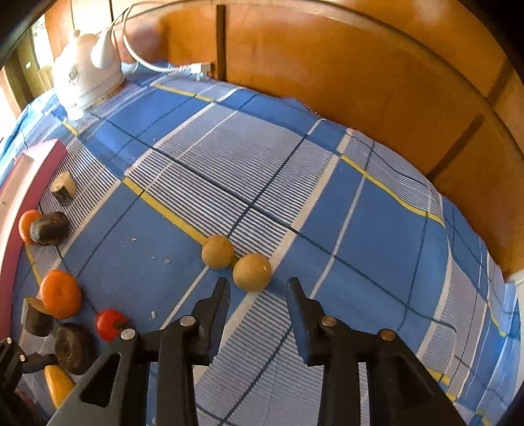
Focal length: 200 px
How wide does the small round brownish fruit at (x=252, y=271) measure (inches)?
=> 1.0
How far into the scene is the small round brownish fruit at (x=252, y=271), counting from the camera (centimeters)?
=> 12.9
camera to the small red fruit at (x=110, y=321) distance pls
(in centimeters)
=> 10.1
